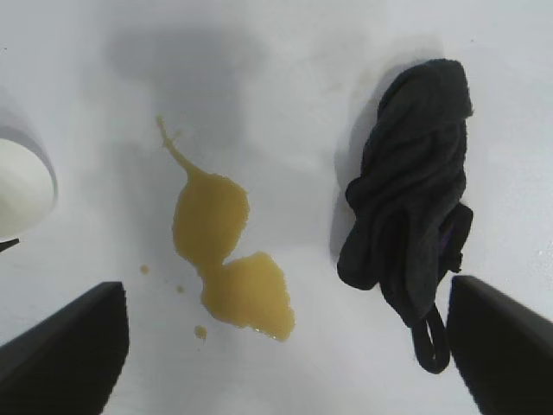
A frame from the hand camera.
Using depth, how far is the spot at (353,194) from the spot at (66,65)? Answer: Roughly 0.209 m.
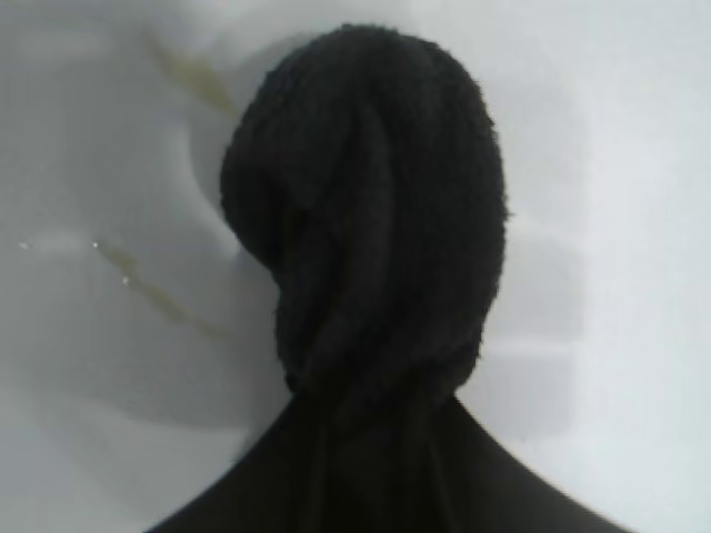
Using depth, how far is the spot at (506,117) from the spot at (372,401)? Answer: Roughly 0.084 m.
